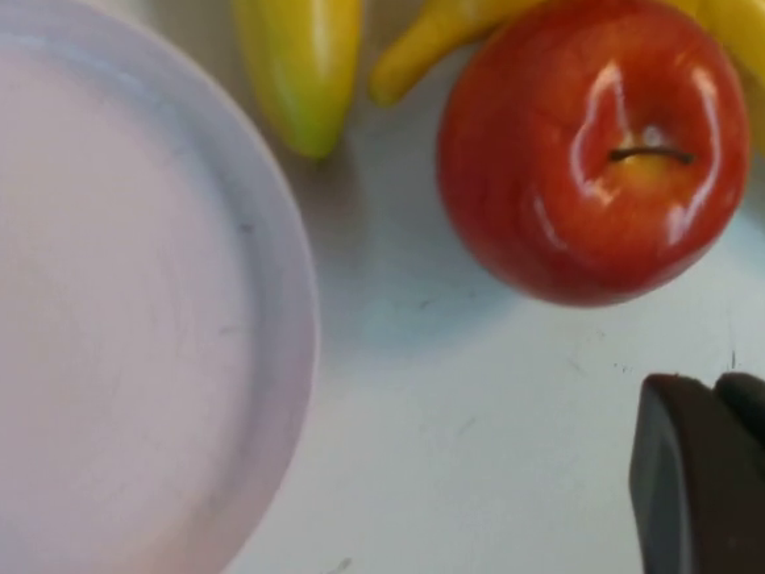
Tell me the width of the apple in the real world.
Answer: The real-world width of the apple is close to 7.6 cm.
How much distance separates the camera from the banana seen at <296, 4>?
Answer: The banana seen at <296, 4> appears at a camera distance of 20.6 cm.
